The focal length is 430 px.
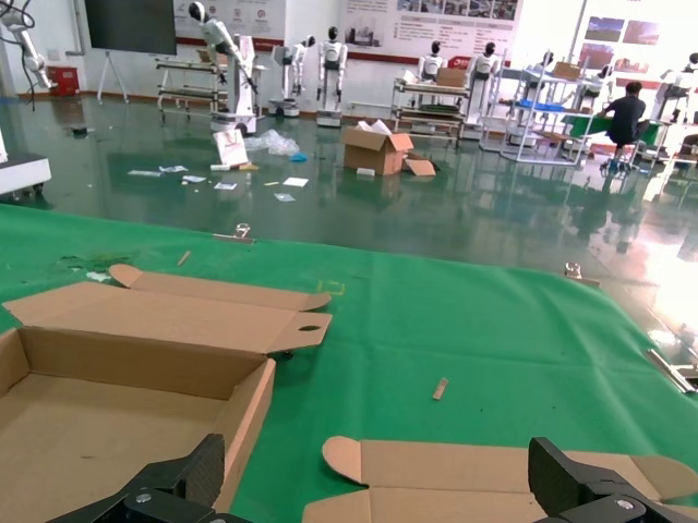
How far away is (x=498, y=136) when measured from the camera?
525.4 centimetres

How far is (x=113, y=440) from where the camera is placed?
1.141ft

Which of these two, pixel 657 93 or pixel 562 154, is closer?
pixel 657 93

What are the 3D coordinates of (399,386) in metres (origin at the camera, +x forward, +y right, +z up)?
(0.443, 0.050, -0.127)

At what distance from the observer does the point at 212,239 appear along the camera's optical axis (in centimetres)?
73.3

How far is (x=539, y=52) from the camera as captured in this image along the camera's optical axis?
15.734 ft

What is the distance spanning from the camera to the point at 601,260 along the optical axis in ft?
8.99

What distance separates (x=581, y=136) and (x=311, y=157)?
2.98 meters

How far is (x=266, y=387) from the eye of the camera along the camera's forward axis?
35.9 centimetres

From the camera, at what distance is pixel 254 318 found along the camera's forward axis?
1.597 feet

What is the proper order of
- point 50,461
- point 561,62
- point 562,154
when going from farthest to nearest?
point 562,154, point 561,62, point 50,461

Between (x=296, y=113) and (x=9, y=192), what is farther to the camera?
(x=296, y=113)

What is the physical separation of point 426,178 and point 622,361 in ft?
12.32

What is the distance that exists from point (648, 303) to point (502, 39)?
3.92m

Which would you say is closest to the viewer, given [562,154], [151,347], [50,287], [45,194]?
[151,347]

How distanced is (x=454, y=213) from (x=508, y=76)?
2.39 m

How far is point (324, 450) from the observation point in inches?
13.73

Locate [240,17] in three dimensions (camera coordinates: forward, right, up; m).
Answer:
(5.329, -1.395, 3.104)

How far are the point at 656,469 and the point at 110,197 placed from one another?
11.417 ft

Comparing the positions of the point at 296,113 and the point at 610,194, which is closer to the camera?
the point at 610,194

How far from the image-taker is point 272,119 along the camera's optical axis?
583.2 centimetres

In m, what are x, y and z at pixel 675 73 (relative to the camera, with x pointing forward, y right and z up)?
(4.284, 3.288, 1.937)

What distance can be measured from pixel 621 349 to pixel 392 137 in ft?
12.26
